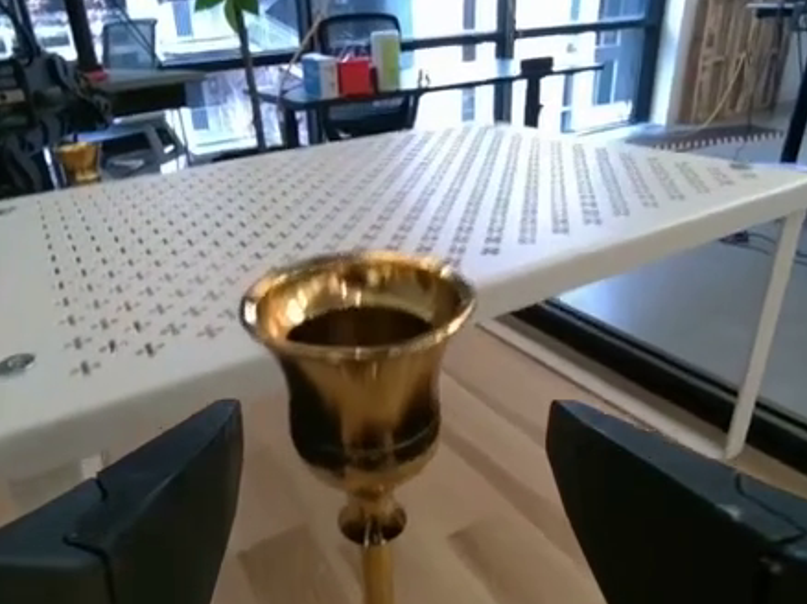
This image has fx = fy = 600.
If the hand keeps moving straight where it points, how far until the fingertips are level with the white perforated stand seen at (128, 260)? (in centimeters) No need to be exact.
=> 11 cm
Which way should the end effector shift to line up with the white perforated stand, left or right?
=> left
